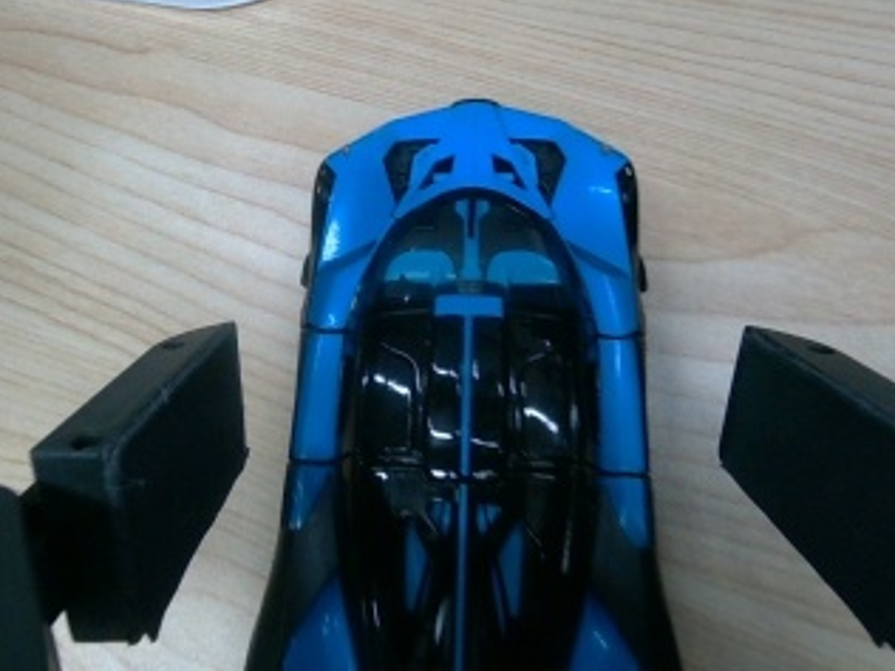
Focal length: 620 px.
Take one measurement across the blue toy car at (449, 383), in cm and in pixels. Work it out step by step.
Actual size: about 5.9 cm
Opposite edges: (298, 383), (641, 383)
Apparent size = 641 - 298 = 343 px
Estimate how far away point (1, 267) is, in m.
0.158
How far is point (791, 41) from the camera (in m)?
0.163
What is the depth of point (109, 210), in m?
0.162
